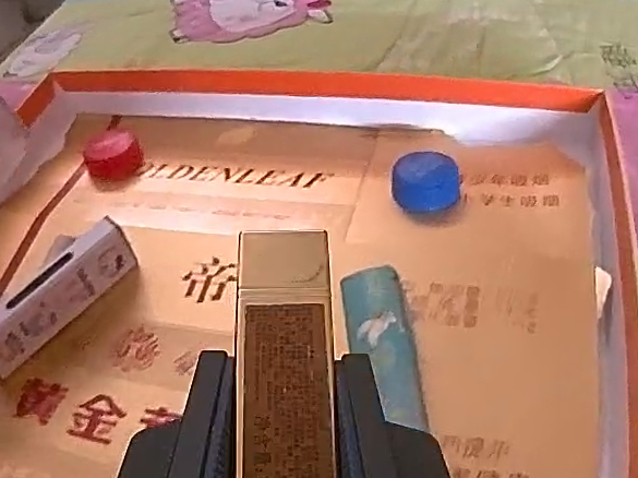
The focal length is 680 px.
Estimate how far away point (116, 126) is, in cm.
37.0
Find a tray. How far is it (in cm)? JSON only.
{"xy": [620, 237], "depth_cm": 23.6}
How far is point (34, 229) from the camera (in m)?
0.311
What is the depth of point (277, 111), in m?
0.343
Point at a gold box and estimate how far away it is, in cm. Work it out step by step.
Position in the image: (284, 390)
Endpoints: (238, 387), (333, 387)
Size in pixels = 333 - 238 = 95 px
Real size ≈ 1.6 cm
Depth = focal length × real size / size in pixels = 680 × 1.6 / 95 = 11.5 cm
